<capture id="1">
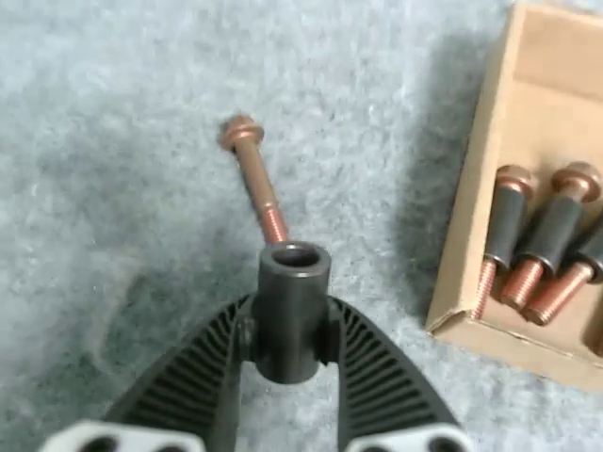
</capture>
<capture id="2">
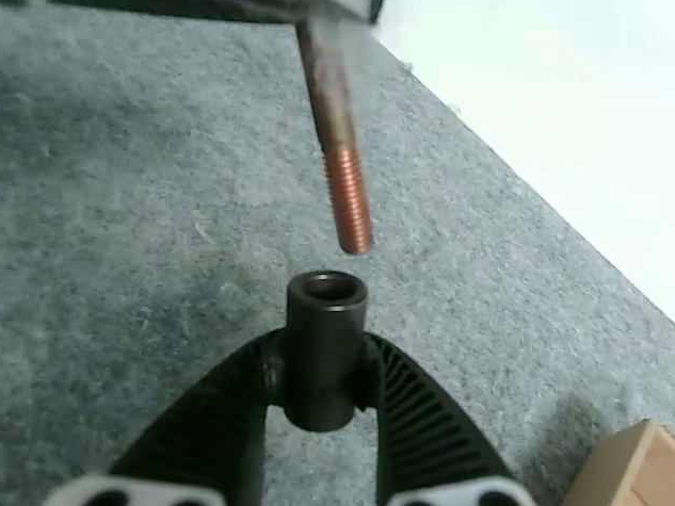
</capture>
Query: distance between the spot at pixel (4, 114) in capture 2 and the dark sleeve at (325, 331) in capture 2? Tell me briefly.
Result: 20.8 centimetres
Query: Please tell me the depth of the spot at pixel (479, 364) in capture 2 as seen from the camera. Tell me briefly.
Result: Roughly 27.2 centimetres.
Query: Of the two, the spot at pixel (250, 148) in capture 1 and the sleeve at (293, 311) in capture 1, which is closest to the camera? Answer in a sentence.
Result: The sleeve at (293, 311) in capture 1 is nearer.
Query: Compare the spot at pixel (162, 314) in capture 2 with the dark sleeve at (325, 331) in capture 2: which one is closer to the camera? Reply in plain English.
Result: The dark sleeve at (325, 331) in capture 2, by the look of it.
